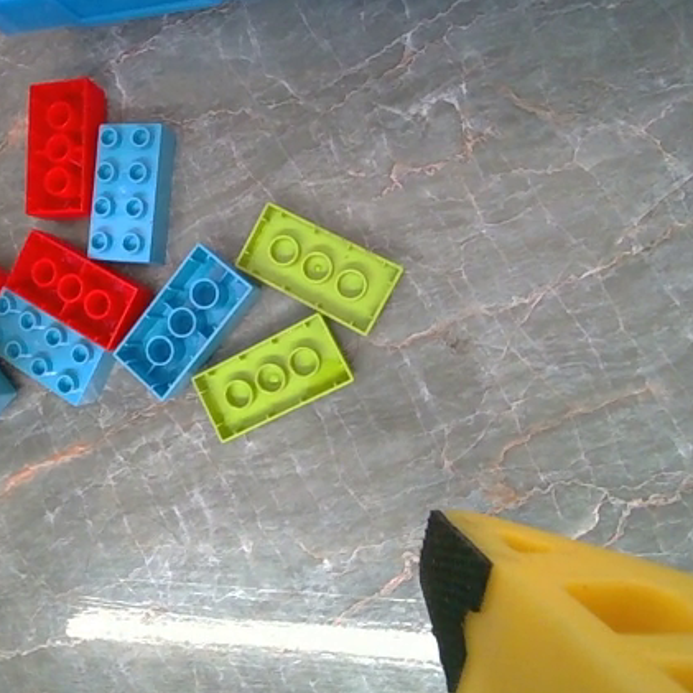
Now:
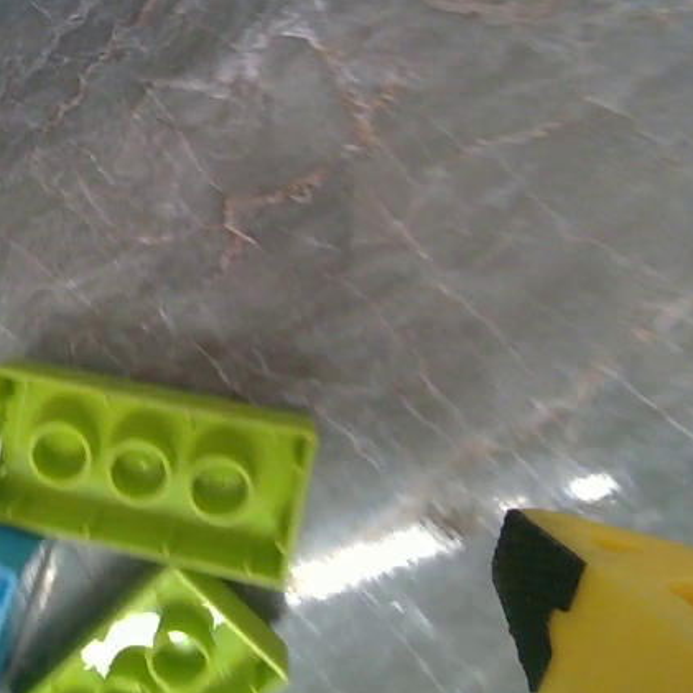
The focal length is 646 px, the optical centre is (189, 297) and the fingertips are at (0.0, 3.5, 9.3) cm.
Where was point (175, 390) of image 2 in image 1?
[343, 239]
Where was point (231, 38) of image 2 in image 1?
[420, 96]
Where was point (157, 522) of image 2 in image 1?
[316, 295]
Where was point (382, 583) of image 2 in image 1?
[411, 366]
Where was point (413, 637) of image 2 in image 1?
[418, 398]
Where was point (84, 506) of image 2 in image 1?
[285, 278]
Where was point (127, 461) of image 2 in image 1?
[311, 264]
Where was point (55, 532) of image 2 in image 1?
[269, 283]
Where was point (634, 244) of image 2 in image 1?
[580, 234]
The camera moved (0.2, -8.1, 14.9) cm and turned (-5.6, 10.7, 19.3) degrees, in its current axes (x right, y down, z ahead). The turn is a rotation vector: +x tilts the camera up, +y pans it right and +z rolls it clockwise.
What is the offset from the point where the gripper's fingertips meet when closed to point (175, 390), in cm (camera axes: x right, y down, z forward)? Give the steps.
Same point in image 1: (343, 239)
Lens distortion: small
Corrected for the turn = (343, 239) rotated by (5.6, -10.7, -19.3) degrees = (185, 150)
Parallax in y = 150 - 390 = -240 px
Pixels from centre = 150 - 297 = -147 px
Depth = (focal length * move down - pixels from centre * move ahead) / parallax = (646 * (-8.1) - (-147) * 14.9) / (-240) = (-5232.6 - (-2190.3)) / (-240) = -3042.3 / (-240) = 12.7 cm
Right of the camera = (x - centre x) * depth / focal length = (175 - 189) * 12.7 / 646 = -0.3 cm
Down from the camera = (y - centre y) * depth / focal length = (390 - 297) * 12.7 / 646 = 1.8 cm
Offset = (right, down, depth) - fingertips = (-0.3, 1.8, 12.7) - (0.0, 3.5, 9.3) = (-0.3, -1.7, 3.4) cm
Between the fingers? no
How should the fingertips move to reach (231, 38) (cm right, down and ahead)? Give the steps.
Same point in image 1: (420, 96)
Lens distortion: small
Corrected for the turn = (420, 96) rotated by (5.6, -10.7, -19.3) degrees = (211, -12)
Parallax in y = -12 - 38 = -50 px
Pixels from centre = -12 - 297 = -309 px
Depth = (focal length * move down - pixels from centre * move ahead) / parallax = (646 * (-8.1) - (-309) * 14.9) / (-50) = (-5232.6 - (-4604.1)) / (-50) = -628.5 / (-50) = 12.6 cm
Right of the camera = (x - centre x) * depth / focal length = (231 - 189) * 12.6 / 646 = 0.8 cm
Down from the camera = (y - centre y) * depth / focal length = (38 - 297) * 12.6 / 646 = -5.1 cm
Offset = (right, down, depth) - fingertips = (0.8, -5.1, 12.6) - (0.0, 3.5, 9.3) = (0.8, -8.6, 3.3) cm
Between the fingers? no
